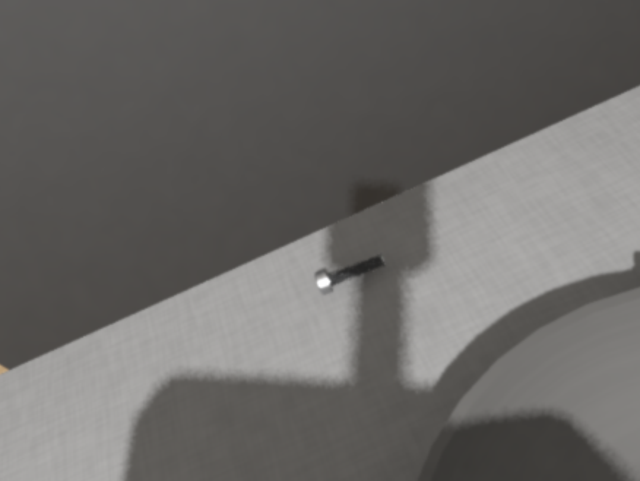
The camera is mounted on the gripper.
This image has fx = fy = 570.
- By how much does the camera's distance to the spot at pixel (610, 167) exceed its distance to the spot at pixel (545, 383)? I need it in mm.
- 63 mm
- How much distance lies between the bolt near (347, 274) and the spot at pixel (110, 233), point to point? I need it in mm.
- 496 mm
- Between the spot at pixel (585, 78) and the bolt near (347, 274), what's closest to the camera?
- The bolt near (347, 274)
- Quick one: the spot at pixel (205, 28) or the spot at pixel (110, 233), which is farther out from the camera?
- The spot at pixel (110, 233)
- Work out how far the spot at pixel (446, 201) is from the spot at pixel (610, 167). I need it in mm.
- 61 mm
- How far from the camera would you say the spot at pixel (406, 31) is? I need it in mm.
- 578 mm
